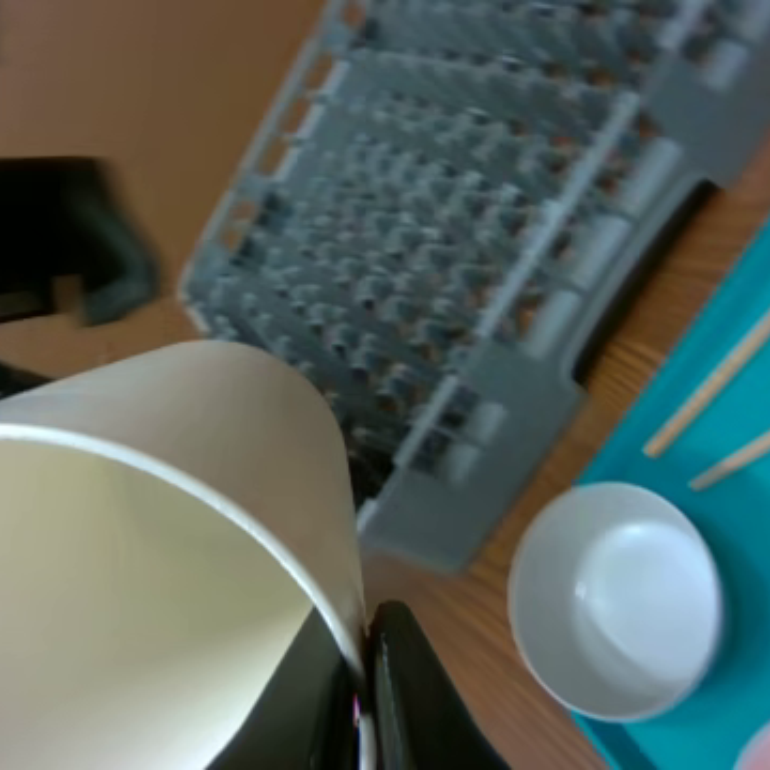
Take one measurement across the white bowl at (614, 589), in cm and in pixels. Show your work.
Real span ≈ 12.0 cm
Edge pixels: (616, 484), (616, 719)
Apparent span = 719 - 484 = 235 px
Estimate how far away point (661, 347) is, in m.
0.44
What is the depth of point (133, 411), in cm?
8.5
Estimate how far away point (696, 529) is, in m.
0.38
